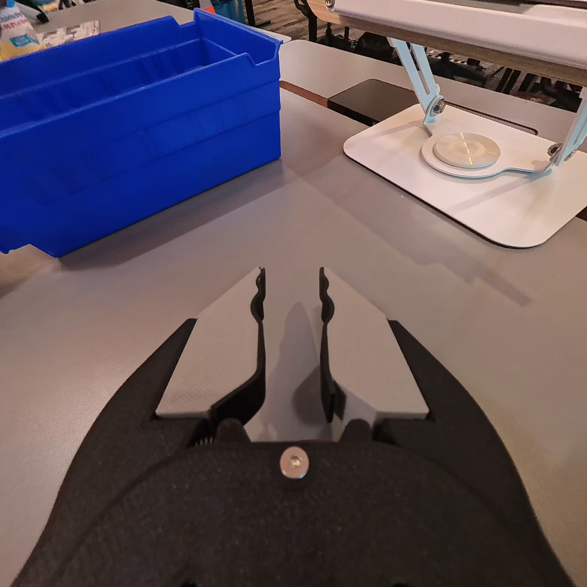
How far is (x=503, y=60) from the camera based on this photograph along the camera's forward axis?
13.4cm

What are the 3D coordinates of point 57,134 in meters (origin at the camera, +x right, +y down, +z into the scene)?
(-0.168, -0.114, 0.176)

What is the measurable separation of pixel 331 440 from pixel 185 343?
10.9 centimetres

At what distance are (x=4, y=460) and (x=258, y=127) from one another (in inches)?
12.96

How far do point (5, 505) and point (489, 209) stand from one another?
0.403 m

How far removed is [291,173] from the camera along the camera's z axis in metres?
0.285

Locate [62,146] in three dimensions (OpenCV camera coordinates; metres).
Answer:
(-0.170, -0.109, 0.182)

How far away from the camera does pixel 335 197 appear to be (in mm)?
256

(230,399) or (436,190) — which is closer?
(230,399)

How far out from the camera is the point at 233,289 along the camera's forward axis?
0.111 meters

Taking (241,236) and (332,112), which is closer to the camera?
(241,236)

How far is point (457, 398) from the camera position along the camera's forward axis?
67 mm

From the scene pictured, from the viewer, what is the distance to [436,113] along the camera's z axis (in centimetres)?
28.8

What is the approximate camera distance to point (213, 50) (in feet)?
1.044

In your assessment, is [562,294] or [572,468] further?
[562,294]

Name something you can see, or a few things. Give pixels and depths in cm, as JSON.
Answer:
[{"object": "grey mat", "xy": [317, 222], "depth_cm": 23.9}, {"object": "white stand", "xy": [476, 190], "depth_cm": 23.7}]

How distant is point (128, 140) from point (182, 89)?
6.0 cm

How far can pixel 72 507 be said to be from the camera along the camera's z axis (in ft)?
0.153
